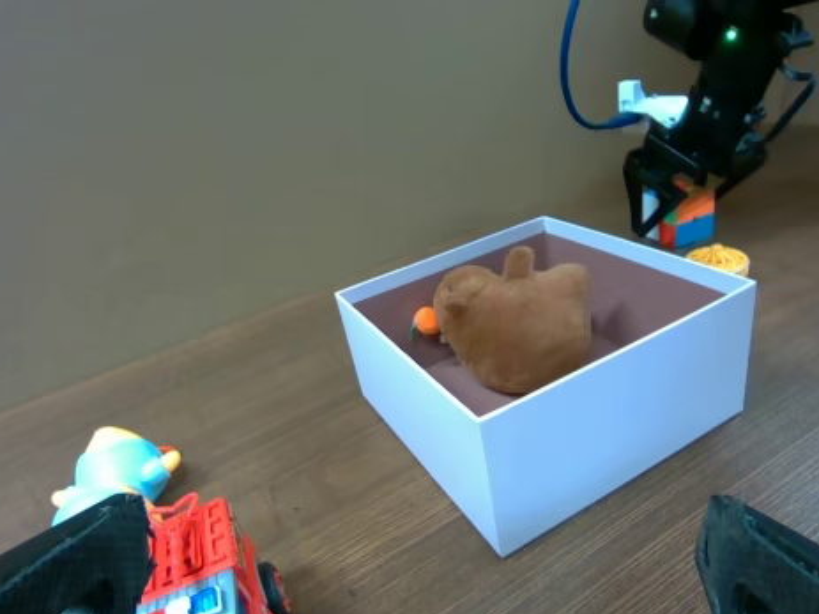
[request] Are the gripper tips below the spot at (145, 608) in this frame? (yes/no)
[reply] no
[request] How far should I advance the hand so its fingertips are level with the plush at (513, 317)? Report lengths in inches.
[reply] 11.1
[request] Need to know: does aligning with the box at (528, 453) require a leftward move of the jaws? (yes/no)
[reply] no
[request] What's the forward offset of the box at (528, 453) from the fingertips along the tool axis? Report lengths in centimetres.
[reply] 14.7
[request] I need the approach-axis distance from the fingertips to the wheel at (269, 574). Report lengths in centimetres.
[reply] 12.4
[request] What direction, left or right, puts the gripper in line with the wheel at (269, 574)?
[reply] left
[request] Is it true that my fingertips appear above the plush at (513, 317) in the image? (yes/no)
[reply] no
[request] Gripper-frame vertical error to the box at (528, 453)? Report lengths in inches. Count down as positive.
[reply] 4.1
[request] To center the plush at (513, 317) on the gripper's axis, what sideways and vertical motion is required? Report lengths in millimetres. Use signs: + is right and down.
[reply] [60, 98]
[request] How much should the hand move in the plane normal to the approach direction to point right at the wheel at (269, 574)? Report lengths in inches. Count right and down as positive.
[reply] [-3.0, 6.3]
